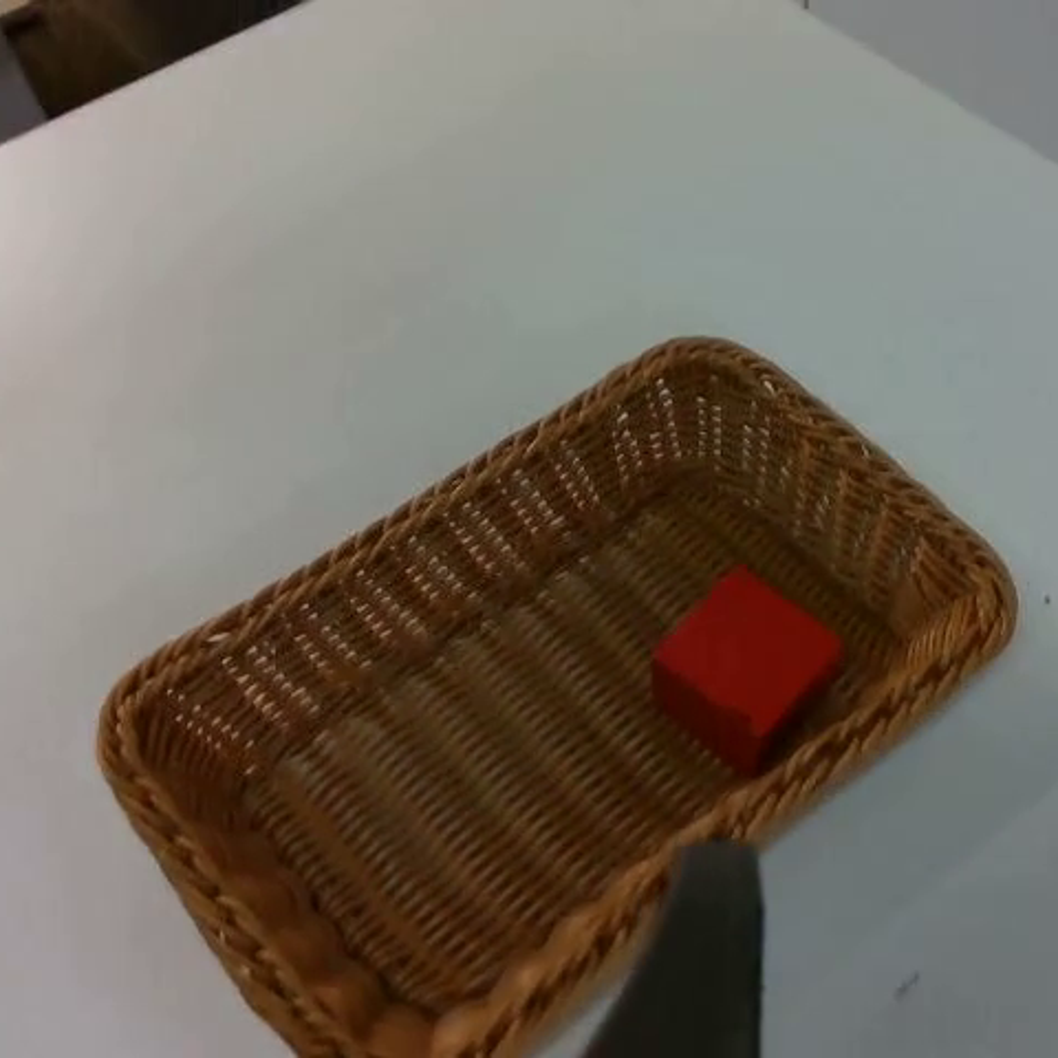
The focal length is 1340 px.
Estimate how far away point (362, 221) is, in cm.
71.1
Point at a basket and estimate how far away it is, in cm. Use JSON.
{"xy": [699, 351], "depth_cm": 55.9}
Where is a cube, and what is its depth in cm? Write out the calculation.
Pixel: (746, 660)
Edge pixels: (690, 730), (796, 604)
Size in pixels = √((796 − 690)² + (730 − 604)²) = 165 px
Physical size ≈ 6.3 cm
Distance = focal length × physical size ÷ size in pixels = 1340 × 6.3 ÷ 165 = 51.2 cm
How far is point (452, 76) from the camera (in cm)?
78.3
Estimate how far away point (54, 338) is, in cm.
66.4
